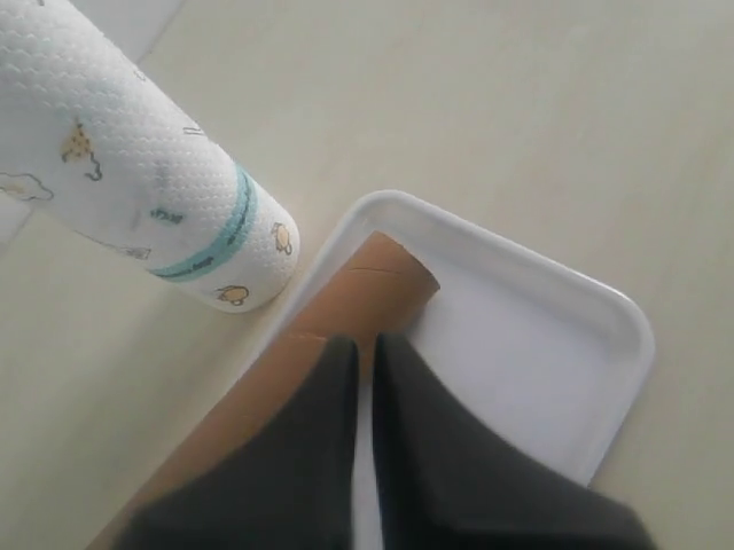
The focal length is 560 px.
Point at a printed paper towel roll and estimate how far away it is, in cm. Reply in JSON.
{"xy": [98, 148], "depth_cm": 23.4}
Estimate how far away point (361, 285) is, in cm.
29.4
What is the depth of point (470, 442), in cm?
7.5
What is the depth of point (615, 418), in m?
0.272
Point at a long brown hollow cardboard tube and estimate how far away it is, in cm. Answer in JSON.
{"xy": [381, 289], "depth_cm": 29.3}
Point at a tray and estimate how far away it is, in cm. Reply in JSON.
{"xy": [541, 348], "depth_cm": 29.8}
